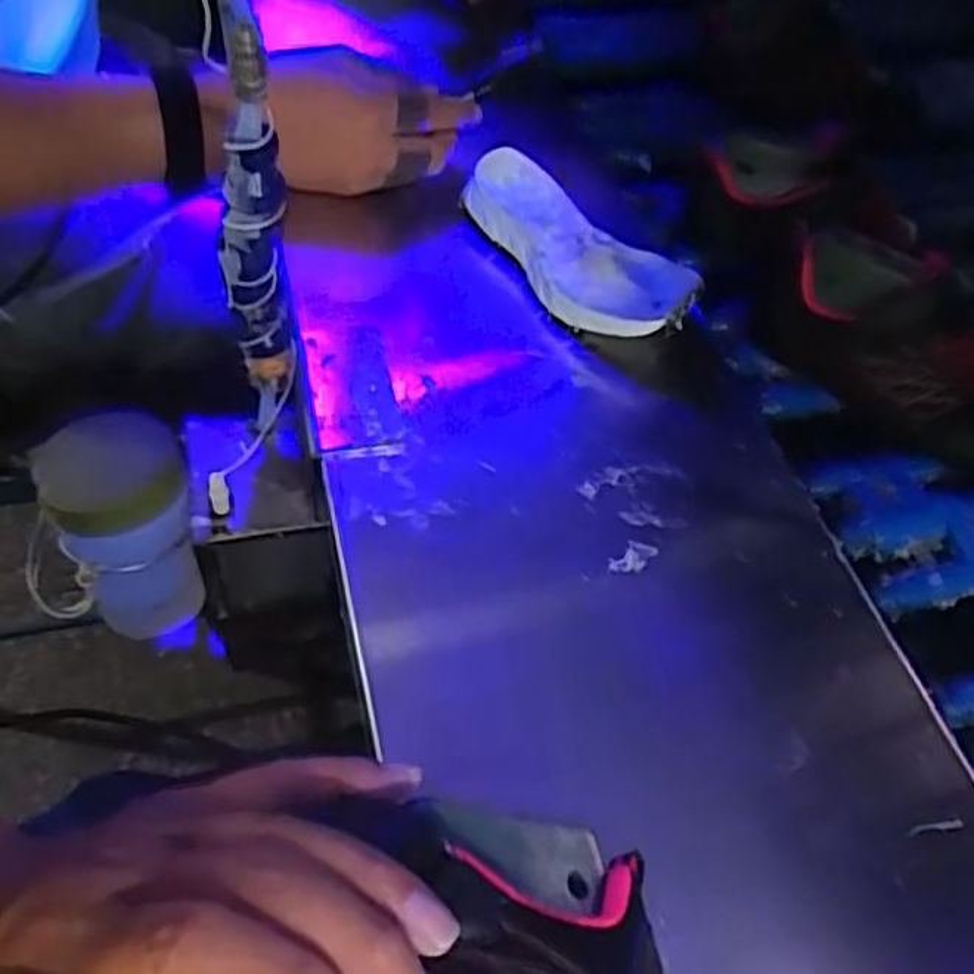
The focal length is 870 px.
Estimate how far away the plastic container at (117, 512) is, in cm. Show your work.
Endpoints: (94, 414), (154, 638)
Actual size ≈ 13.5 cm
Size in pixels = √((154 - 94)² + (638 - 414)²) = 232 px
Distance from the camera = focal length · actual size / size in pixels = 870 · 13.5 / 232 = 50.6 cm
